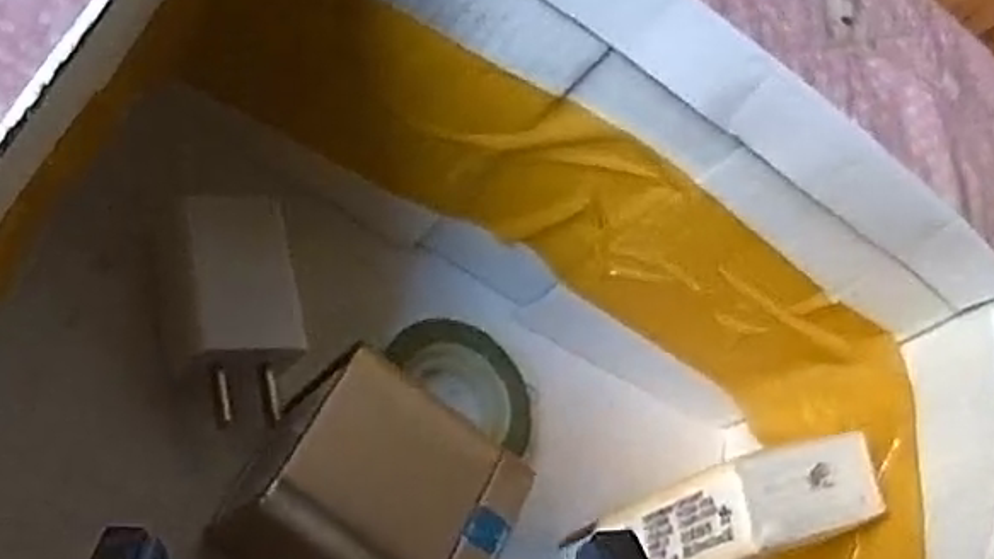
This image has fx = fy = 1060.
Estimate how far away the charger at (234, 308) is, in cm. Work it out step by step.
True span ≈ 3.4 cm
Edges: (160, 316), (300, 301)
Apparent span = √((300 − 160)² + (316 − 301)²) = 141 px
Distance from the camera = focal length × true span ÷ apparent span = 1060 × 3.4 ÷ 141 = 25.6 cm
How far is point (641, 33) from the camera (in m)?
0.22
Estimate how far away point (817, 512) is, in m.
0.23
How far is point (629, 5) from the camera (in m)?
0.21
